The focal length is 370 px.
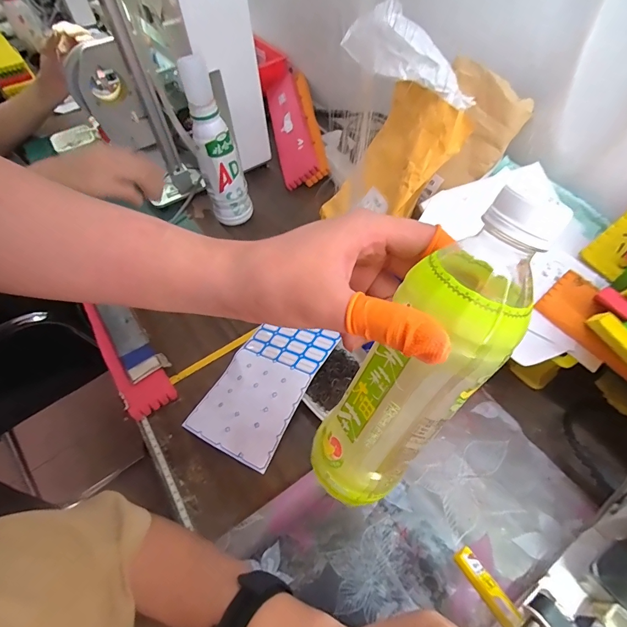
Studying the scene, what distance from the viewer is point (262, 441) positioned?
0.414 meters

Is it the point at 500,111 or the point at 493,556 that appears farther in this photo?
the point at 500,111

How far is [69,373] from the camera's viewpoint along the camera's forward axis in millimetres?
731

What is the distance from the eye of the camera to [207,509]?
0.394 metres

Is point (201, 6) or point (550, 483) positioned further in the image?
point (201, 6)

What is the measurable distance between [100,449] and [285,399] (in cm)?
110.4

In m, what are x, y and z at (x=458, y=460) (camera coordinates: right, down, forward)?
(0.159, 0.161, 0.407)

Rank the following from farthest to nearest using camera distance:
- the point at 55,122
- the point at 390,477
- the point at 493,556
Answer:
the point at 55,122, the point at 493,556, the point at 390,477

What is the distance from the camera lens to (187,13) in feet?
1.654

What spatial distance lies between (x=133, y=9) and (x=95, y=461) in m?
1.245

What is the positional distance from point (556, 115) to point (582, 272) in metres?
0.197

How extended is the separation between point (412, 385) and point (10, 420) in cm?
86.8

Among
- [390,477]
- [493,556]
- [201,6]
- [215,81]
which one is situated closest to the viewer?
[390,477]

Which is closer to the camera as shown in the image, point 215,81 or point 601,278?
point 601,278

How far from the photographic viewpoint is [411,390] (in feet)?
0.630

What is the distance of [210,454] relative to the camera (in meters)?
0.421

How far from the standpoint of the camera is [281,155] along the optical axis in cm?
74.4

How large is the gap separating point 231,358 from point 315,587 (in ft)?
0.874

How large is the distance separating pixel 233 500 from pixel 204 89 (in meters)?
0.522

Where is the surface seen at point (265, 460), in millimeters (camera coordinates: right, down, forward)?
(-53, 163, 411)

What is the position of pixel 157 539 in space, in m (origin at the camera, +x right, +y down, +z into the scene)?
(-0.134, 0.194, 0.319)

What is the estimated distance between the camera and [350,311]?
0.180 metres

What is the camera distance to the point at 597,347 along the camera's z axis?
0.387 metres
